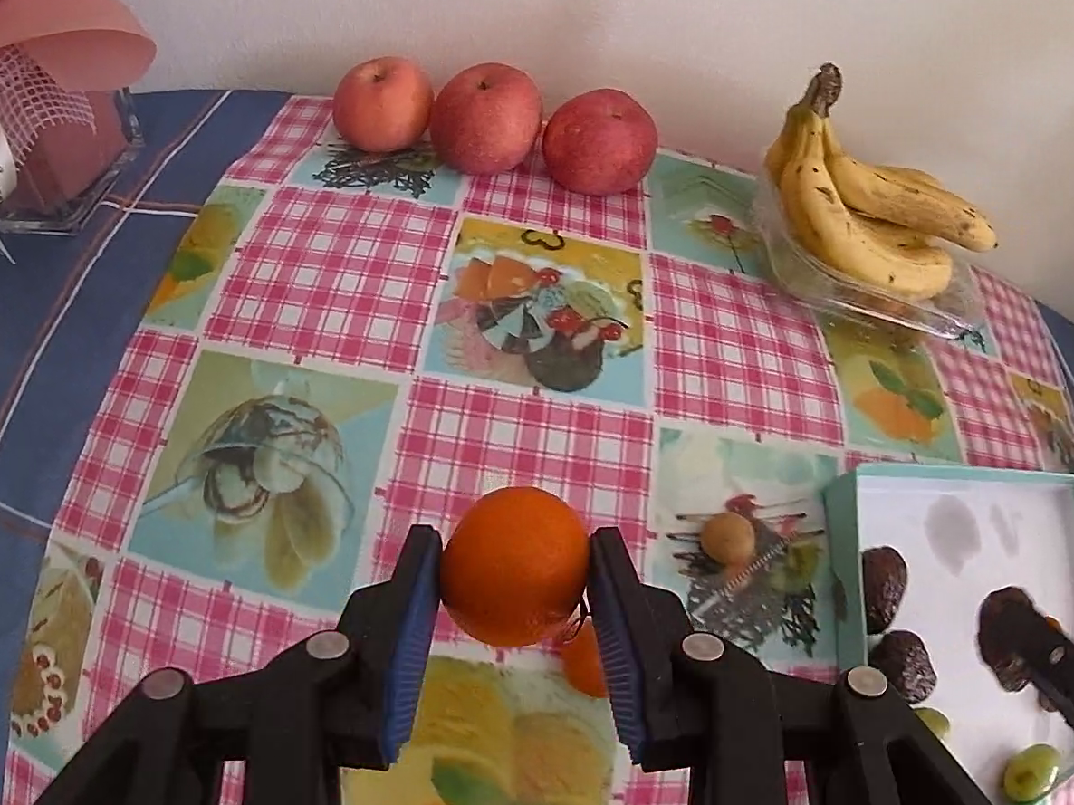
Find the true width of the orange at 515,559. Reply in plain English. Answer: I'd say 2.8 cm.
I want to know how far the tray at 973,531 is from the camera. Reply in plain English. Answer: That's 25.9 cm.
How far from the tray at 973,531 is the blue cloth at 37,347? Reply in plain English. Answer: Best guess: 60.7 cm.
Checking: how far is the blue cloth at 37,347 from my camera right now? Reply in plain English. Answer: The blue cloth at 37,347 sits about 25.3 cm away.
